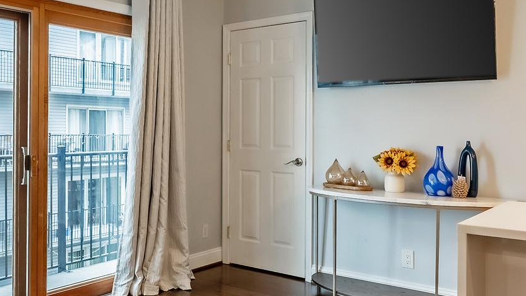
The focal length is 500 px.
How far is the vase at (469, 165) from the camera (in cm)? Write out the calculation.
Endpoints: (467, 141), (469, 197)
Actual size ~ 36.0 cm
Size in the image = sqrt((469 - 467)**2 + (197 - 141)**2) = 56 px
Depth = focal length * actual size / size in the image = 500 * 36.0 / 56 = 321.4 cm
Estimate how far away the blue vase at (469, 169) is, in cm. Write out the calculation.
Endpoints: (467, 141), (467, 196)
Actual size ~ 35.6 cm
Size in the image = 196 - 141 = 55 px
Depth = focal length * actual size / size in the image = 500 * 35.6 / 55 = 323.6 cm
